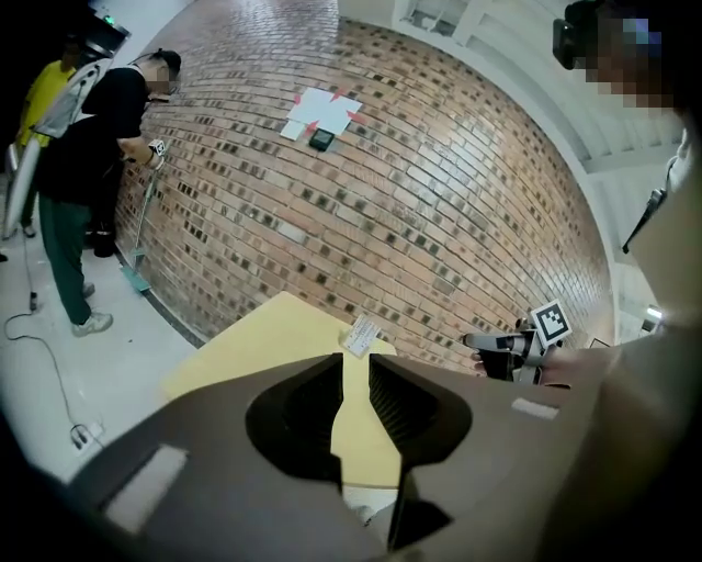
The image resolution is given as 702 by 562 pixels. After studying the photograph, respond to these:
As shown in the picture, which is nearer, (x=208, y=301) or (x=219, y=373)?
(x=219, y=373)

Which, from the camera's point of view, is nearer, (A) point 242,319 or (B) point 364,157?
(A) point 242,319

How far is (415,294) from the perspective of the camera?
737 millimetres

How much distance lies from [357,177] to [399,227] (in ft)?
0.92

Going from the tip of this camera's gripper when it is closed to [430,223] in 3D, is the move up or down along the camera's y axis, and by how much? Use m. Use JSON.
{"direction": "up", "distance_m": 0.293}

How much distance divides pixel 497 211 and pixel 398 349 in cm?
87.3

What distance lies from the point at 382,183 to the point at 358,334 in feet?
2.02

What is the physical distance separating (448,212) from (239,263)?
101.3 cm

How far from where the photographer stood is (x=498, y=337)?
0.22 metres

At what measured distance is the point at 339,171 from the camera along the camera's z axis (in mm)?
629

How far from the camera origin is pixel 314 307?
2.473 feet

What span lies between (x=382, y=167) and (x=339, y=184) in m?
0.20

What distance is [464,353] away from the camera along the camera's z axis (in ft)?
2.65

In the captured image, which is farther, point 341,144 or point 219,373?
point 341,144

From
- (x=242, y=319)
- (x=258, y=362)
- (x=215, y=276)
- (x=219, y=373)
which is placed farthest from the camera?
(x=215, y=276)

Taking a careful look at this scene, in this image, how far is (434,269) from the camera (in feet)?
2.33

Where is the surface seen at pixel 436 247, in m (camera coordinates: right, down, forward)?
(0.375, -0.136, 0.688)

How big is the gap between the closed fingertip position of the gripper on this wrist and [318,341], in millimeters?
483

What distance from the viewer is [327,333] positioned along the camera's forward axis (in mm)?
622

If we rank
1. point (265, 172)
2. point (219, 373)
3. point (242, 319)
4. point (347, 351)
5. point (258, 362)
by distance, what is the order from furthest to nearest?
point (265, 172) → point (347, 351) → point (242, 319) → point (258, 362) → point (219, 373)

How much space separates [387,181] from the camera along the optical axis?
0.63 meters

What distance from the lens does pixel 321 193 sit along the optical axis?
0.65 metres

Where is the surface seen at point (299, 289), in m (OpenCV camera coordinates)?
(-0.242, 0.053, 0.743)

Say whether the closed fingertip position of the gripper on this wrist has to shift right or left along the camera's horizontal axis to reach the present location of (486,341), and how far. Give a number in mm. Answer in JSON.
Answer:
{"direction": "right", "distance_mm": 230}

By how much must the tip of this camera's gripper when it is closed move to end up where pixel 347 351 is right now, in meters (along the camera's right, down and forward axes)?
(-0.026, 0.216, 0.461)

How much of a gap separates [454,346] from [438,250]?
21.51 inches

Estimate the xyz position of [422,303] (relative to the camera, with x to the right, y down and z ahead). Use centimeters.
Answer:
(33.6, 12.2, 74.6)
